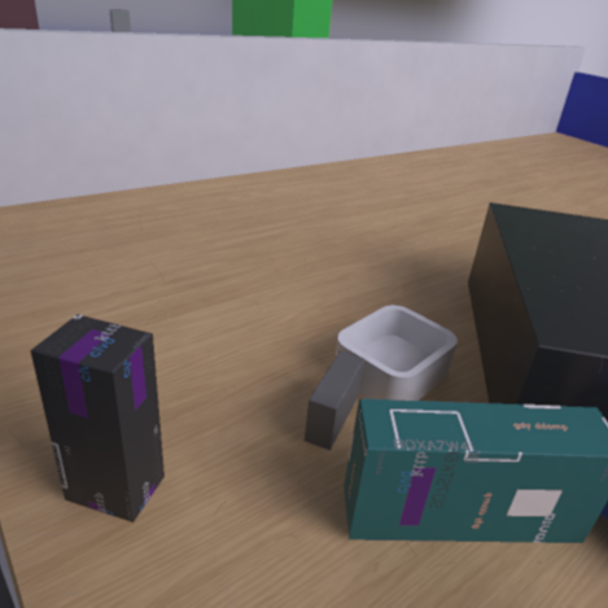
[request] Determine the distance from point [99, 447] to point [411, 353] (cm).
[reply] roughly 27 centimetres
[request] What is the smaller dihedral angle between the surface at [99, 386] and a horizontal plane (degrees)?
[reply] roughly 90°
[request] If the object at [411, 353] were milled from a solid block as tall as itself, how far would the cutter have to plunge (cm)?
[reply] roughly 3 centimetres
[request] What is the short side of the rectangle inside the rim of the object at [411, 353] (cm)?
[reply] roughly 6 centimetres
